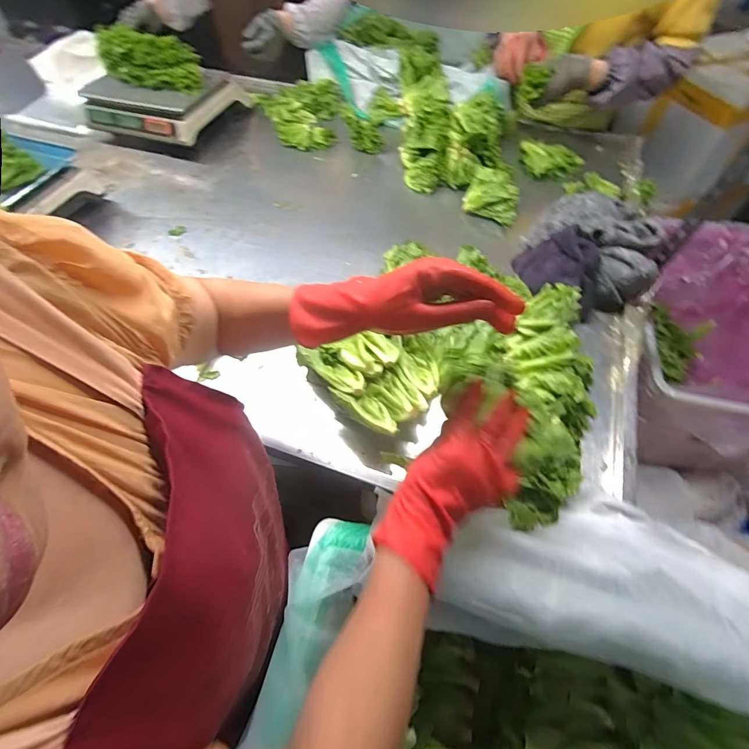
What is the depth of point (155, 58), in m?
0.932
